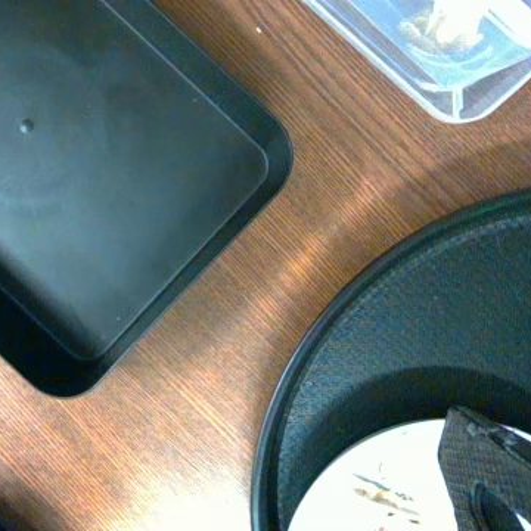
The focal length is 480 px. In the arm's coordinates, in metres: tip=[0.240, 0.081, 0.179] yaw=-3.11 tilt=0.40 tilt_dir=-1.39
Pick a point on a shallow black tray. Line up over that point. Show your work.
Shallow black tray: at (81, 155)
Where the gripper would land: (231, 302)
Gap right in the image ≈ -0.087 m
Gap up in the image ≈ 0.086 m
Image right, in the arm's axes = (cos(yaw), sin(yaw)) = (cos(-3.11), sin(-3.11)) = (-1.000, -0.032)
Image up, in the arm's axes = (-sin(yaw), cos(yaw)) = (0.032, -1.000)
Move = gap right * image right + gap up * image up = -0.087 * (-1.000, -0.032) + 0.086 * (0.032, -1.000) = (0.090, -0.083) m
Goal = tip + move = (0.240, 0.081) + (0.090, -0.083) = (0.330, -0.002) m
Length of the move = sqrt(0.090^2 + (-0.083)^2) = 0.122 m
Already lined up (within 0.02 m)? 0.122 >= 0.02, so no
